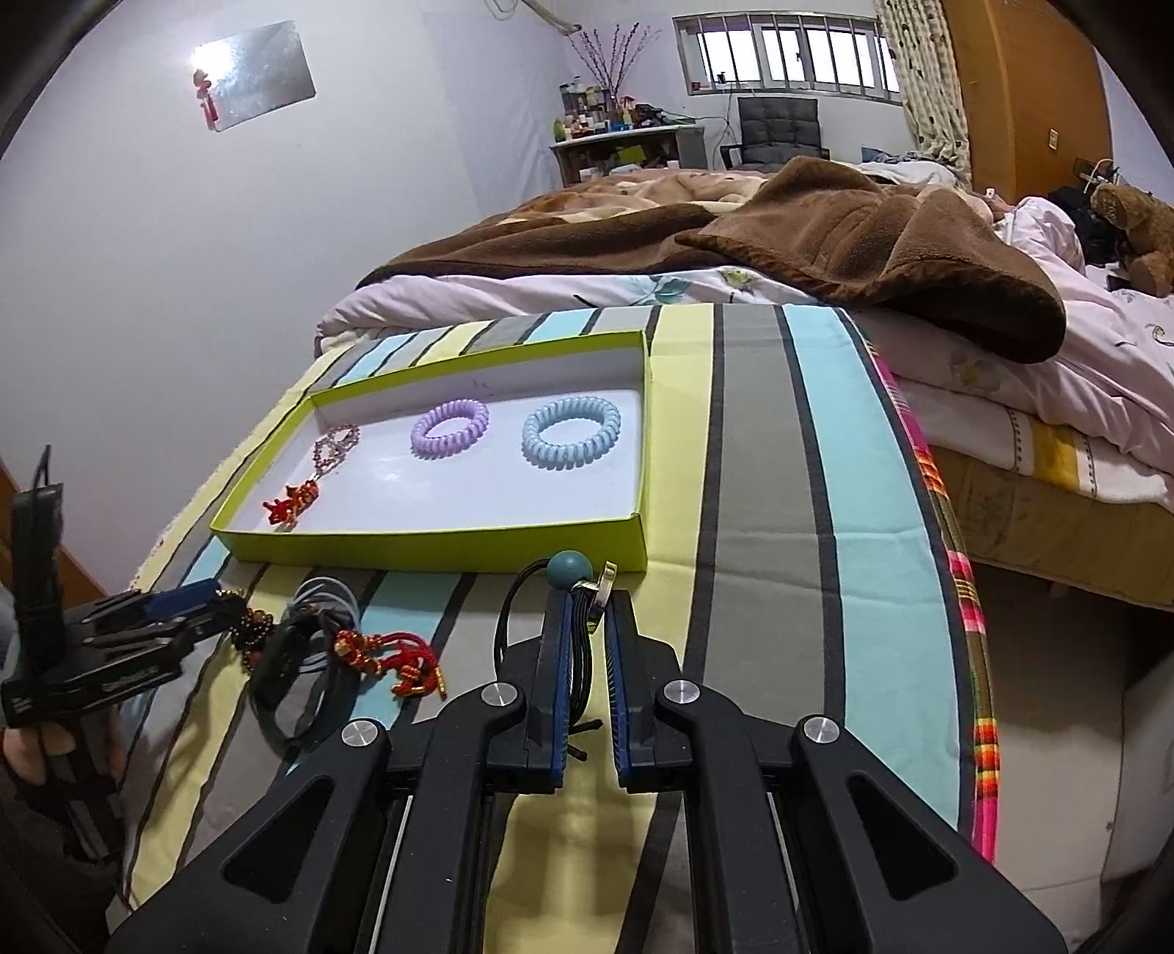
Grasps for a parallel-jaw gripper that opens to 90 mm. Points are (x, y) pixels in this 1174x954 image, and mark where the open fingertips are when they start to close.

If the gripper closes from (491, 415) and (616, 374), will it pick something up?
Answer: No

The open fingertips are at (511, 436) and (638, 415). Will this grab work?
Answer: Yes

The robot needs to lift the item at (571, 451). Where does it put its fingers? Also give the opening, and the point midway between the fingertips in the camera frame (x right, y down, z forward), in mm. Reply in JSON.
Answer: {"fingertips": [[511, 454], [627, 411]], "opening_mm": 70, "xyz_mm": [-7, -34, 252]}

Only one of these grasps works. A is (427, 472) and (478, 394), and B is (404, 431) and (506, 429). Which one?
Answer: B

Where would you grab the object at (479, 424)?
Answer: [[408, 427], [503, 434]]

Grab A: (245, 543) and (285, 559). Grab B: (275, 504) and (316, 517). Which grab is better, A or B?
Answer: B

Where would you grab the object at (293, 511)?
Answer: [[261, 523], [328, 500]]

